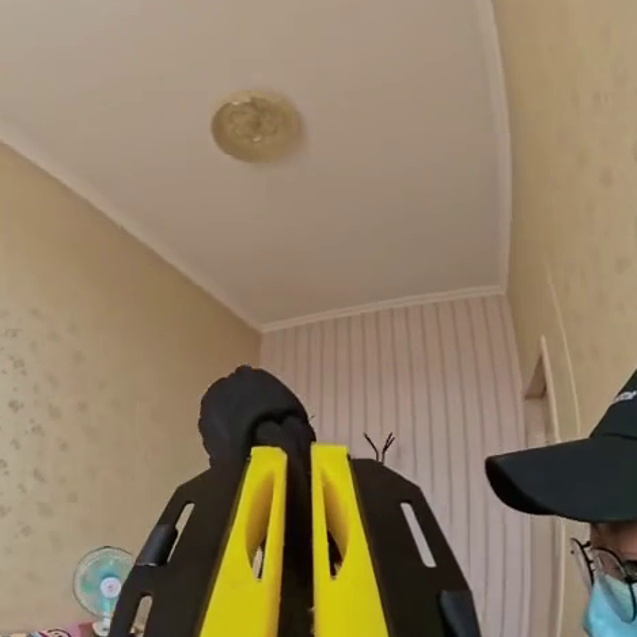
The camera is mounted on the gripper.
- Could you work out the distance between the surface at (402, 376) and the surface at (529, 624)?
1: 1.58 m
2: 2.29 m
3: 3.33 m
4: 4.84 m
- 2
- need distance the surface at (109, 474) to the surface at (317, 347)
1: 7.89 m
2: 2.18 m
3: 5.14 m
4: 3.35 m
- 2
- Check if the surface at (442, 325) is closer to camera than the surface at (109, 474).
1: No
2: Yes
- 1
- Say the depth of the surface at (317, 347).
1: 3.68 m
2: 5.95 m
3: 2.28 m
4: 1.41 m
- 1
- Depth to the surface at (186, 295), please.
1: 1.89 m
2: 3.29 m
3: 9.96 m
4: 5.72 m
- 2
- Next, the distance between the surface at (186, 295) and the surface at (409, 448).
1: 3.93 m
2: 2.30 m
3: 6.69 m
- 2
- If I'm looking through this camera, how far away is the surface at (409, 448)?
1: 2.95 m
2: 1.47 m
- 1
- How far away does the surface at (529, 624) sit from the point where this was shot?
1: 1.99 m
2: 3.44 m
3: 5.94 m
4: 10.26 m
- 1
